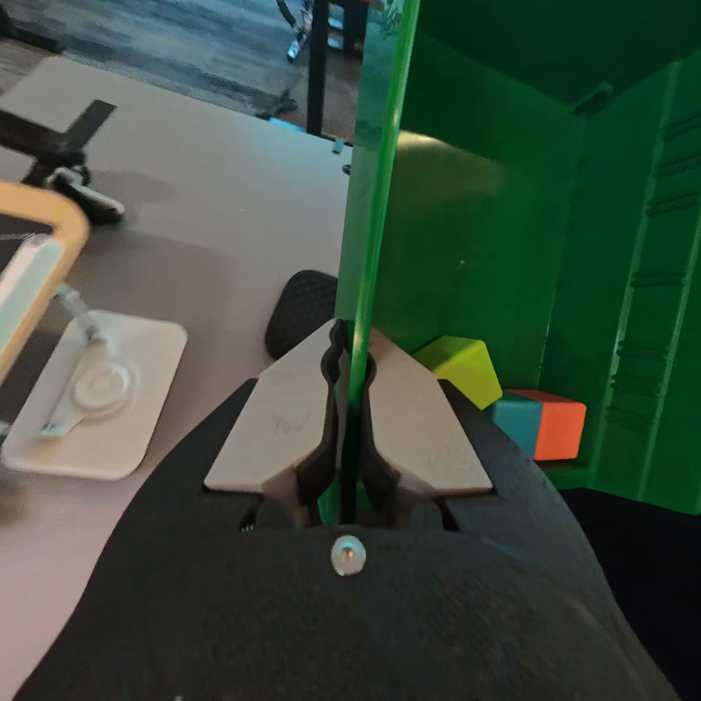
**Question:** The surface at (688,574) further away than the surface at (123,146)? Yes or no?
**Answer:** no

**Question:** The surface at (280,330) further away than the surface at (397,62)? Yes or no?
**Answer:** yes

**Question:** The surface at (297,238) further away than the surface at (343,277)? Yes or no?
**Answer:** yes

